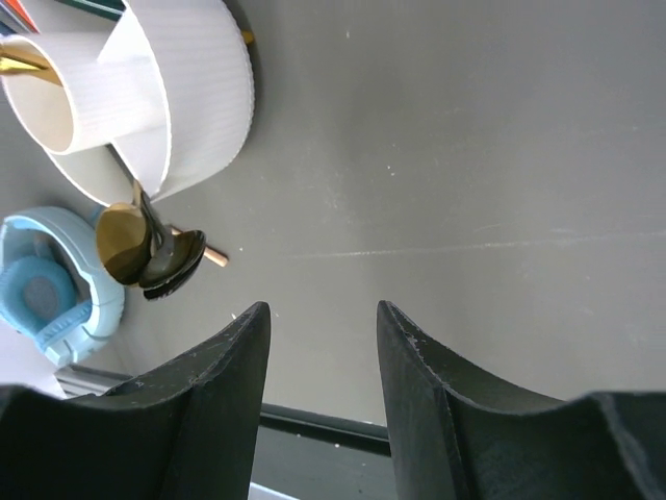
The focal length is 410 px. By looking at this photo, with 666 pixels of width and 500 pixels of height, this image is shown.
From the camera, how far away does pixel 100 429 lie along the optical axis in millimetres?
43

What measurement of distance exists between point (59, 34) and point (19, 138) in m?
0.347

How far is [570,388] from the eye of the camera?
0.894ft

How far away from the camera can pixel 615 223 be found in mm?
218

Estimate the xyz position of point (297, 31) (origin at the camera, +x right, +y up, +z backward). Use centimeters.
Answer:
(-2.3, 14.2, -25.9)

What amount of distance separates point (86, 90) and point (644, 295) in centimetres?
32.5

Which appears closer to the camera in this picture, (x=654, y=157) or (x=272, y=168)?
(x=654, y=157)

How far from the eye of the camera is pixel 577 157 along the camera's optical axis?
0.701 feet

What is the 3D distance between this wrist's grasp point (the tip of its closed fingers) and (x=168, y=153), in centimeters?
13.9

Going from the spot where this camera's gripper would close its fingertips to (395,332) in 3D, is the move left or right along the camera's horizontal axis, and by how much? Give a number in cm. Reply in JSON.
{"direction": "right", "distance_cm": 2.1}

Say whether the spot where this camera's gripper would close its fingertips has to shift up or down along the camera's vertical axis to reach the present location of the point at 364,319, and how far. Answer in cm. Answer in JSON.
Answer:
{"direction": "down", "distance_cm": 3.4}

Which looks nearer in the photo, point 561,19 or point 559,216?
point 561,19

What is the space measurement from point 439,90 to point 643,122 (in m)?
0.101

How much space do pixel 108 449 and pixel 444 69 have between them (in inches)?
9.33

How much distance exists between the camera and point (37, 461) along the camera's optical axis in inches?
1.37

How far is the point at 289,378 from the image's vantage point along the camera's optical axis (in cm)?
42.7

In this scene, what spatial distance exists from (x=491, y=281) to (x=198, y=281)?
297 mm

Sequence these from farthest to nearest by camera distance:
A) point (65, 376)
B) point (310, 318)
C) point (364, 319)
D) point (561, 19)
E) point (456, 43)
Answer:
point (65, 376)
point (310, 318)
point (364, 319)
point (456, 43)
point (561, 19)

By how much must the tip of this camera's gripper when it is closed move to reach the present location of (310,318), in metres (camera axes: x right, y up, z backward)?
(-0.016, -0.038, -0.221)

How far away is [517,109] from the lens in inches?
8.57

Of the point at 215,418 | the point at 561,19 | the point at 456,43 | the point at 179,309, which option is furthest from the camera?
the point at 179,309

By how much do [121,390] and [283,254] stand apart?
0.280 metres

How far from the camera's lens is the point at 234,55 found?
249mm

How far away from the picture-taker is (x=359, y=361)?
0.364m

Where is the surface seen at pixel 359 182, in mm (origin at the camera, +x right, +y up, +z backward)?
(19, 49, -284)

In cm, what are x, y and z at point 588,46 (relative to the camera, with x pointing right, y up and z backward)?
(12.2, 9.9, -19.2)
